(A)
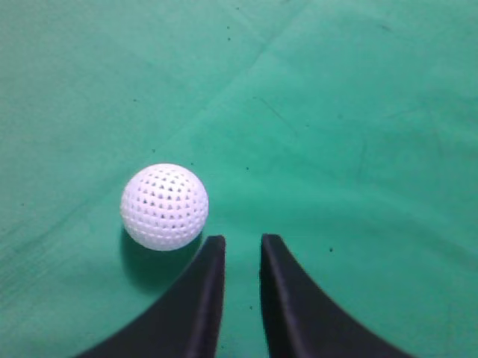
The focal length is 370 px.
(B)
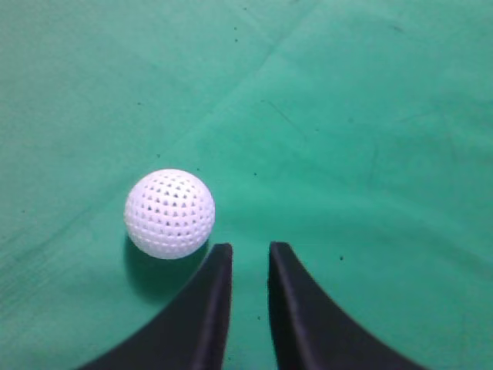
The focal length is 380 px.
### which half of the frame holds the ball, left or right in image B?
Left.

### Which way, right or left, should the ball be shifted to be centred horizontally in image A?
Right.

